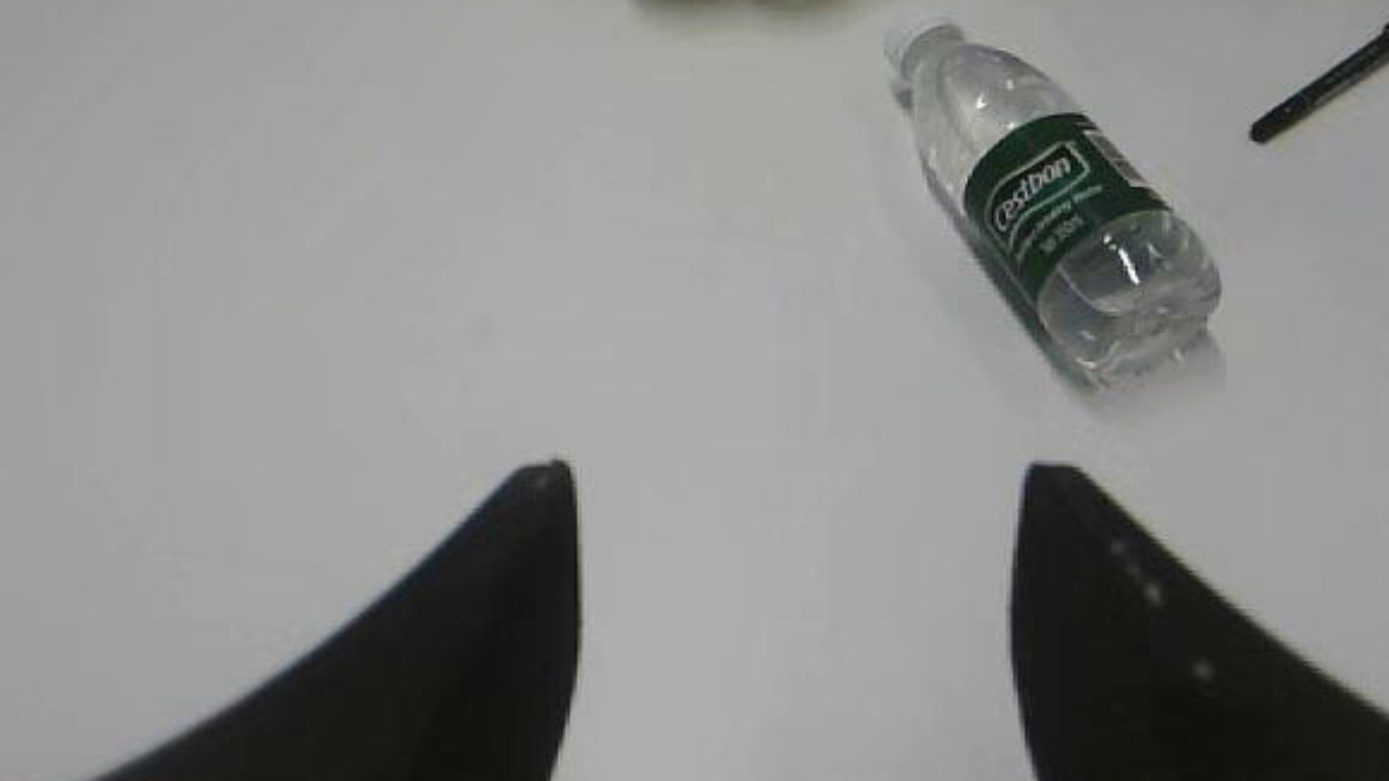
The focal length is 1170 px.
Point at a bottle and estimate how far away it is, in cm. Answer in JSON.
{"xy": [1114, 274], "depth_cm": 39.3}
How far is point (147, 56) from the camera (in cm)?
56.8
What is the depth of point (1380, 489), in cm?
38.4
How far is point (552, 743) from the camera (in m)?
0.111
